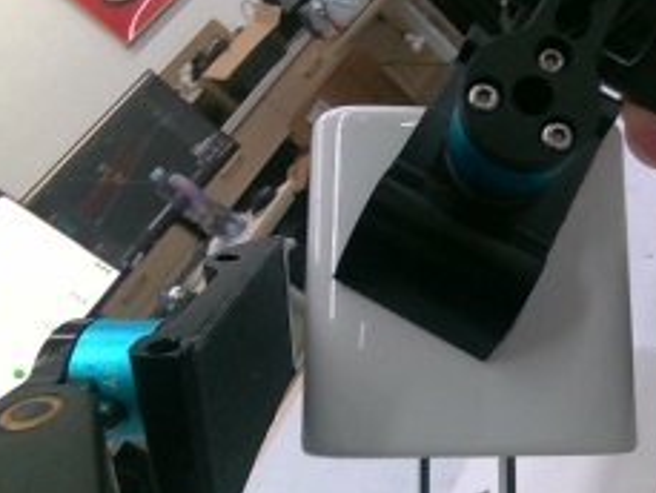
(1) How far is the charger at <468, 359> from me, looking through this camera?
Solution: about 96 mm
(2) How far is the spot at <310, 107> from me, looking through this camera?
Solution: about 2777 mm
(3) How far is the spot at <597, 382> from me, looking through this camera?
Solution: about 93 mm
(4) How far is the spot at <442, 465> from me, looking through this camera?
Solution: about 287 mm
